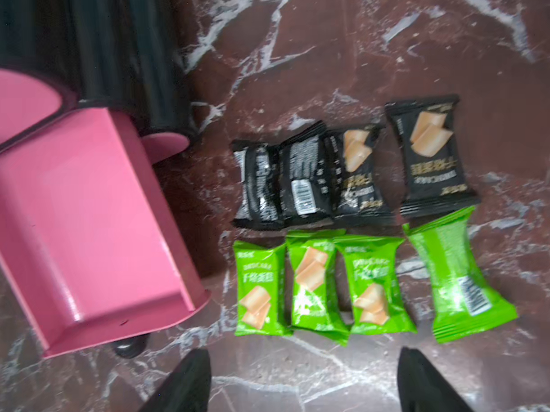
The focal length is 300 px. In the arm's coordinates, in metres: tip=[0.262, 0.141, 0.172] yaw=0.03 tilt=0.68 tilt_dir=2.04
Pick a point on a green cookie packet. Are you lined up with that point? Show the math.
Green cookie packet: pixel (260, 261)
Spot straight below the gripper: (364, 293)
Gap right in the picture: about -0.091 m
Gap up in the picture: about 0.018 m
Picture right, in the arm's axes = (cos(yaw), sin(yaw)) = (cos(0.03), sin(0.03)) = (1.000, 0.030)
Picture up, in the arm's axes = (-sin(yaw), cos(yaw)) = (-0.030, 1.000)
Move = gap right * picture right + gap up * picture up = -0.091 * (1.000, 0.030) + 0.018 * (-0.030, 1.000) = (-0.092, 0.015) m
New position = tip + move = (0.262, 0.141) + (-0.092, 0.015) = (0.170, 0.156) m
Distance to move = sqrt((-0.092)^2 + 0.015^2) = 0.093 m
Lined up (within 0.02 m)? 0.093 >= 0.02, so no
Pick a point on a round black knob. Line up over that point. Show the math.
Round black knob: pixel (128, 348)
Spot straight below the gripper: (364, 293)
Gap right in the picture: about -0.204 m
Gap up in the picture: about -0.054 m
Picture right, in the arm's axes = (cos(yaw), sin(yaw)) = (cos(0.03), sin(0.03)) = (1.000, 0.030)
Picture up, in the arm's axes = (-sin(yaw), cos(yaw)) = (-0.030, 1.000)
Move = gap right * picture right + gap up * picture up = -0.204 * (1.000, 0.030) + (-0.054) * (-0.030, 1.000) = (-0.202, -0.060) m
New position = tip + move = (0.262, 0.141) + (-0.202, -0.060) = (0.060, 0.081) m
Distance to move = sqrt((-0.202)^2 + (-0.060)^2) = 0.211 m
Lined up already (within 0.02 m)? 0.211 >= 0.02, so no
